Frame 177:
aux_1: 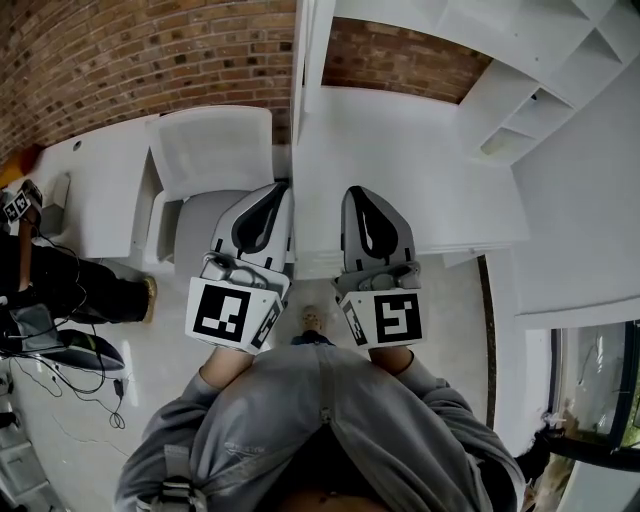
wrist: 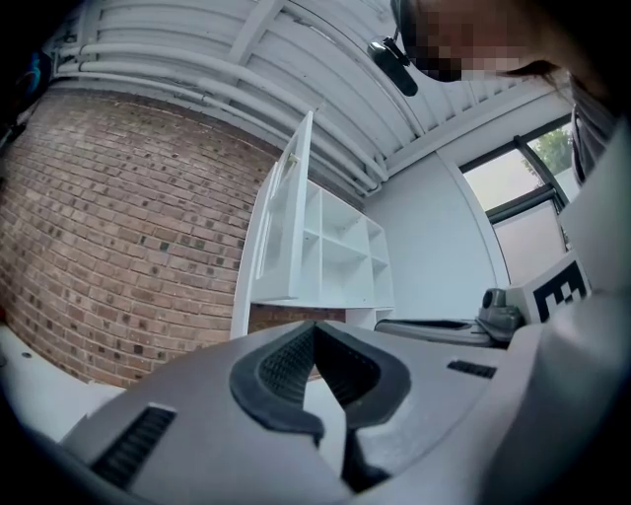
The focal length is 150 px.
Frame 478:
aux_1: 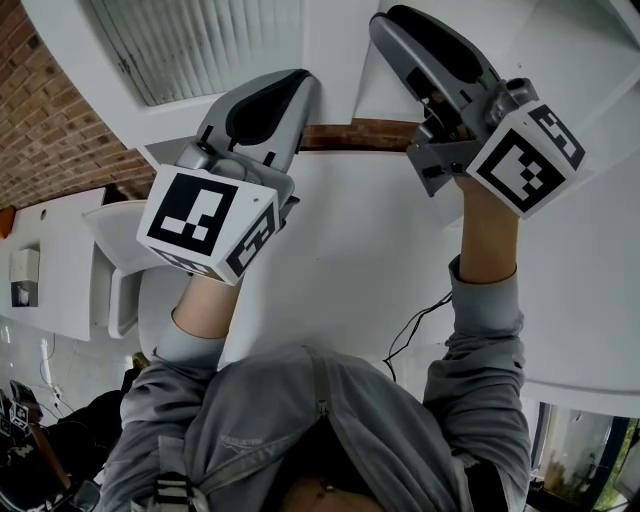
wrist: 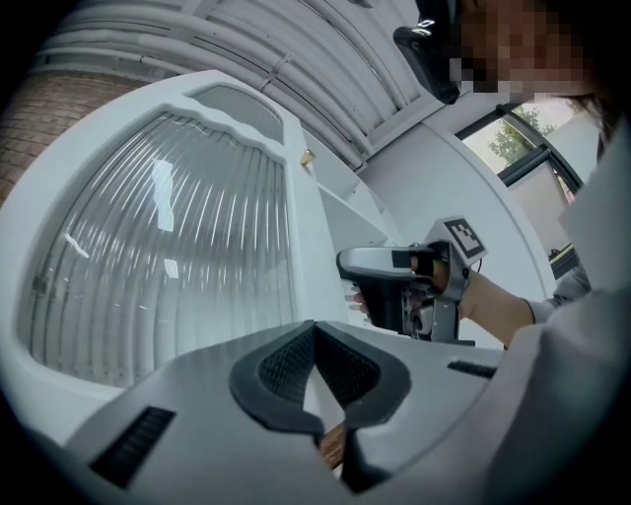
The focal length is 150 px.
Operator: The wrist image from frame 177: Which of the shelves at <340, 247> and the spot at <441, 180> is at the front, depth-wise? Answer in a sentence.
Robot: Between the shelves at <340, 247> and the spot at <441, 180>, the one more in the foreground is the shelves at <340, 247>.
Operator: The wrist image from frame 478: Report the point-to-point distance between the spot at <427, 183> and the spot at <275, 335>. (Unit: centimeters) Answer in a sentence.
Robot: The direct distance between the spot at <427, 183> and the spot at <275, 335> works out to 140.5 centimeters.
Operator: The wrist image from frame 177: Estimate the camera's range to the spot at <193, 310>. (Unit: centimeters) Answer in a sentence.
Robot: The spot at <193, 310> has a depth from the camera of 52.9 centimeters.
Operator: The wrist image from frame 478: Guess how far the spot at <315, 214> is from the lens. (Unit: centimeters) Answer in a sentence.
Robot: The spot at <315, 214> lies at roughly 18.6 centimeters from the camera.
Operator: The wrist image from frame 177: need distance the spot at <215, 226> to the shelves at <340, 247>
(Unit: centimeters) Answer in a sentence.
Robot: The spot at <215, 226> and the shelves at <340, 247> sit about 68.8 centimeters from each other.
